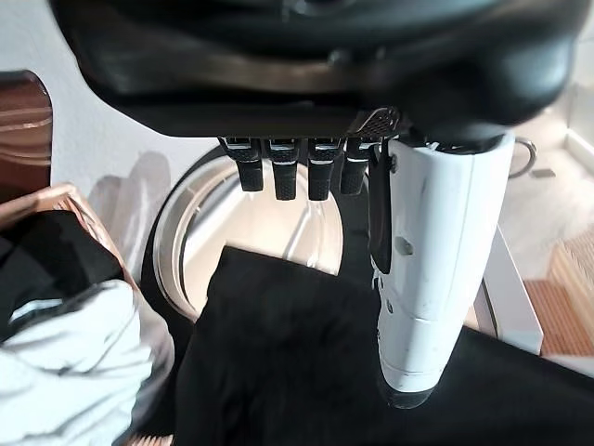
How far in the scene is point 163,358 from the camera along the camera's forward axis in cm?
29.5

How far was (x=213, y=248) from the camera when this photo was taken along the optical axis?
0.55 m

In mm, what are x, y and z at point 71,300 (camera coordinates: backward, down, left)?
(-248, 68, 194)

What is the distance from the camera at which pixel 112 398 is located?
24.3 cm

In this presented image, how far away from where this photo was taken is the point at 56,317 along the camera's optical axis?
0.24 m

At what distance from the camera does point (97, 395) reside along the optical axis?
234 millimetres

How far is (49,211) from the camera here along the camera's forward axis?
0.25 metres

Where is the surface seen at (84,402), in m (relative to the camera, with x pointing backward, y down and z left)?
(-0.225, 0.139, 0.166)

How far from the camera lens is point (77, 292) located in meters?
0.25

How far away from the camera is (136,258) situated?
0.74 metres

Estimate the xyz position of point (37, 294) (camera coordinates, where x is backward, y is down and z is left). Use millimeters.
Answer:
(-223, 56, 201)
